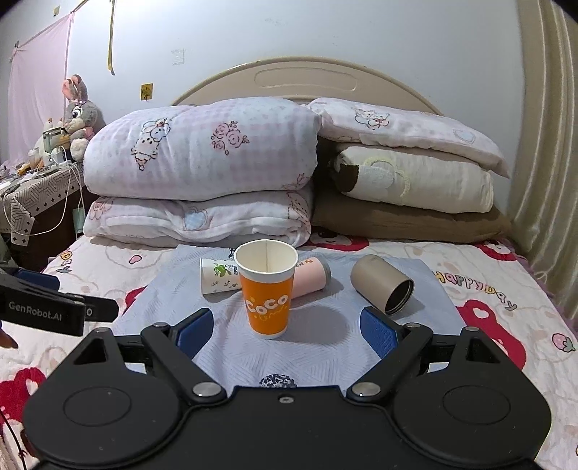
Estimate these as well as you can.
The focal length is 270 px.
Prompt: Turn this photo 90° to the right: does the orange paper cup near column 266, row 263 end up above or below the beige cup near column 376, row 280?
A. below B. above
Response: B.

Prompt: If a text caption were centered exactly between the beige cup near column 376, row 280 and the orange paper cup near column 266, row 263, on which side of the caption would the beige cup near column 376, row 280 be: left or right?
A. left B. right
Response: B.

